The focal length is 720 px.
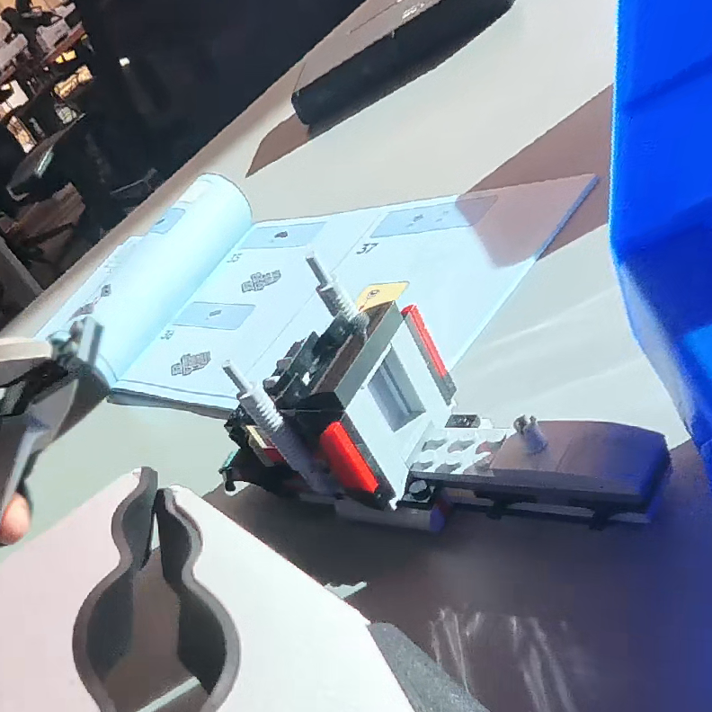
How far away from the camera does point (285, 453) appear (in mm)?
204

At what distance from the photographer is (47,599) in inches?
3.40

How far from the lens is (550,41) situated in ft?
1.381

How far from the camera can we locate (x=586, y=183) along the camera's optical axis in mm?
309

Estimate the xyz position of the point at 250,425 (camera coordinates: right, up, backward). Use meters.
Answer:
(-0.034, -0.023, -0.235)

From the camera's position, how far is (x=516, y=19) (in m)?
0.470

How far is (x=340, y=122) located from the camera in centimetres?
50.0

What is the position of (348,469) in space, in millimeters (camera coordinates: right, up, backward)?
(-3, -30, -194)

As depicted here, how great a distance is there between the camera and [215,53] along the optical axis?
1427 mm

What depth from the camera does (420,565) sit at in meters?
0.203

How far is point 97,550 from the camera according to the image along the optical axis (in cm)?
9.9
